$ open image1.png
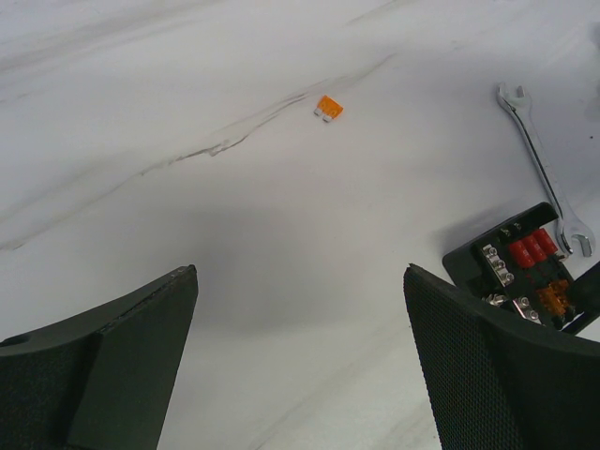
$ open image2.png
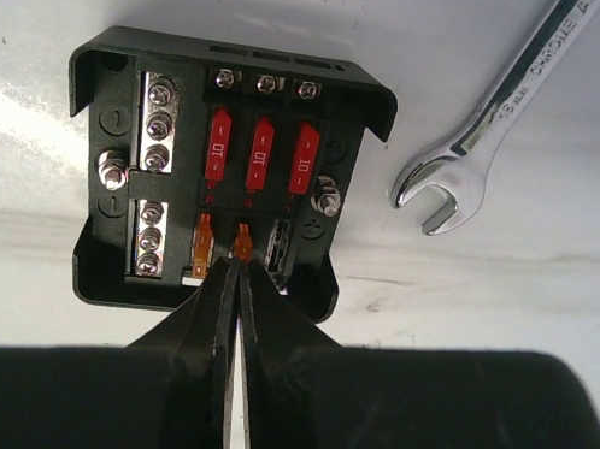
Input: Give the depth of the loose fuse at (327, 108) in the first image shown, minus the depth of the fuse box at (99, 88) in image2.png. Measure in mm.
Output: 156 millimetres
